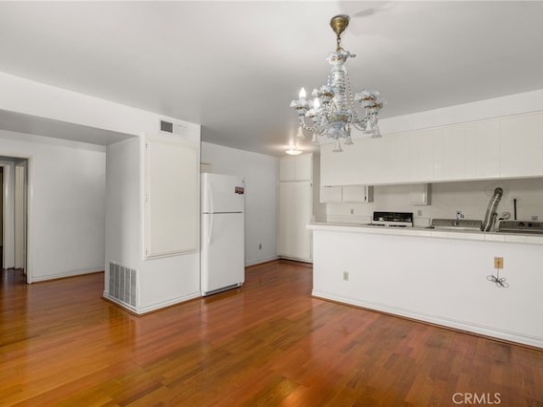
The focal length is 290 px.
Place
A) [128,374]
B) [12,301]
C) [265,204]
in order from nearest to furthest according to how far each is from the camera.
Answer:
[128,374], [12,301], [265,204]

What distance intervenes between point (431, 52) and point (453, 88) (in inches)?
35.8

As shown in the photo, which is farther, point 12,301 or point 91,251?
point 91,251

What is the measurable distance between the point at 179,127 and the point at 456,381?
402cm

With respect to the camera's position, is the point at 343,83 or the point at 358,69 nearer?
the point at 343,83

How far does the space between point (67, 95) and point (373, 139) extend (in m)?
3.58

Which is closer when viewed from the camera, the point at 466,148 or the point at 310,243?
the point at 466,148

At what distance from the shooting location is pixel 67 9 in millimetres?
1744

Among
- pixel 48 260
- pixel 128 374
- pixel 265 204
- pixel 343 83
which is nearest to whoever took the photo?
pixel 343 83

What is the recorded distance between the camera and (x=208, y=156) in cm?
553

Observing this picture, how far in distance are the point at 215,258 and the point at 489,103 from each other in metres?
3.95

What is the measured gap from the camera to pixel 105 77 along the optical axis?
2.70 m

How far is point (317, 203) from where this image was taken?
6307 mm

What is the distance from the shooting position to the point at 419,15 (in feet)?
5.70

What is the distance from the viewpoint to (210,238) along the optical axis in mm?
4283

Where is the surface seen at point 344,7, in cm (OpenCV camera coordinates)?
(42, -113, 166)

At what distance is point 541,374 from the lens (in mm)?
2251

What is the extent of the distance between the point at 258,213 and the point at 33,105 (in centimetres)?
434

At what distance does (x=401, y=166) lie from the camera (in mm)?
3704

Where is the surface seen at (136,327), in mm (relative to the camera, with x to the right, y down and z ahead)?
(-1468, 1348, 3211)

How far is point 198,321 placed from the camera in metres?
3.35

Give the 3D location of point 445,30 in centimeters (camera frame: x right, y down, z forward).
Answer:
(115, -114, 188)

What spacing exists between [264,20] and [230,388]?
2516mm
